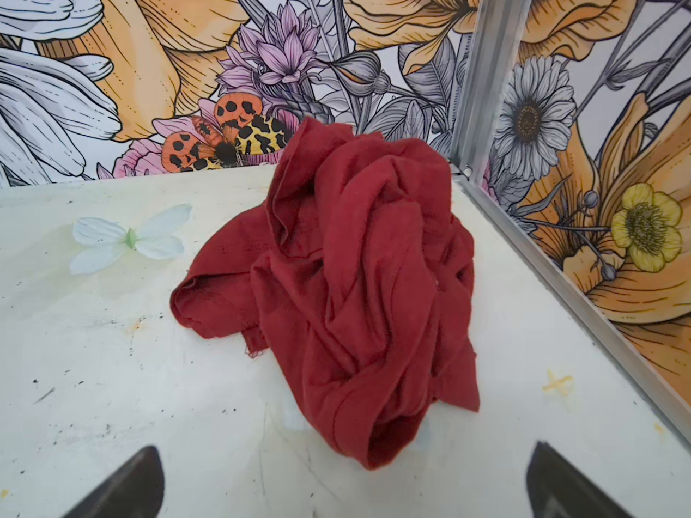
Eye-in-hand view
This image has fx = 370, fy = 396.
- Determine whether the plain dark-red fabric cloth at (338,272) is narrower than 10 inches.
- yes
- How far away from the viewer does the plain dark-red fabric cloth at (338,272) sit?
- 19.0 centimetres
